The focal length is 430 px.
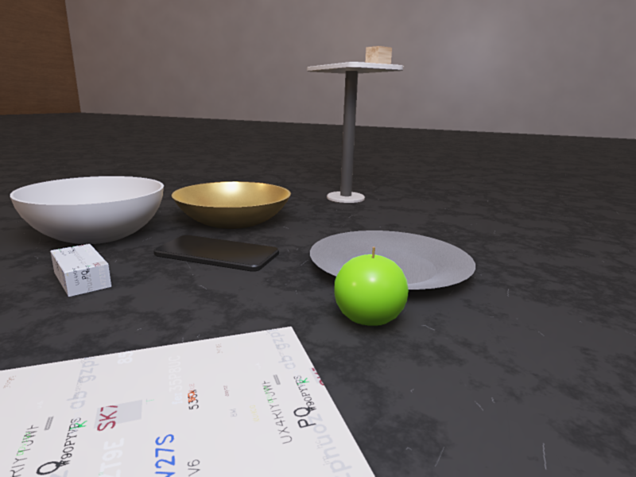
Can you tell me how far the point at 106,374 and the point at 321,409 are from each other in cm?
13.4

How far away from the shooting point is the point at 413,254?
0.56 m

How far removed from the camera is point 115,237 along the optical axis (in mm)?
567

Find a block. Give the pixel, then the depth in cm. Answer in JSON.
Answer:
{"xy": [378, 55], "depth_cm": 75.6}

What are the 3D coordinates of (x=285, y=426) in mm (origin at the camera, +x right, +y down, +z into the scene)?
(-17, 99, 225)

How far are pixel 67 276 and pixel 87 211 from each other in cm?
12.0

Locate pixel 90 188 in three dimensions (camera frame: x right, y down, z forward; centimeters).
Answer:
(-35.6, -7.9, 66.4)

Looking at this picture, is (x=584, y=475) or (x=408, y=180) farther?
(x=408, y=180)

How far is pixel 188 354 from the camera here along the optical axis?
28.4 centimetres

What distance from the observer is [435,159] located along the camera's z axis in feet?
4.88

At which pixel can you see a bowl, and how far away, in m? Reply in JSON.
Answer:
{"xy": [89, 216], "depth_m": 0.515}

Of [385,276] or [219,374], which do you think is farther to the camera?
[385,276]

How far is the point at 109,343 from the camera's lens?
13.73 inches

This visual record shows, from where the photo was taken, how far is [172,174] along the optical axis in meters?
1.08

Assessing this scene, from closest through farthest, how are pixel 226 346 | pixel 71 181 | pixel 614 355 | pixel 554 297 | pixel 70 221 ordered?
pixel 226 346 → pixel 614 355 → pixel 554 297 → pixel 70 221 → pixel 71 181

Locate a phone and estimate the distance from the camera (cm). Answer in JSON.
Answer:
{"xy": [218, 252], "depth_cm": 53.2}

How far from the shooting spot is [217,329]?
37.3 cm

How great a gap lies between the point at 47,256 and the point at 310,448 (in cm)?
46.4

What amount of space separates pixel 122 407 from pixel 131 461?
0.04 metres

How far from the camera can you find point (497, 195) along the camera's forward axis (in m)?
0.94
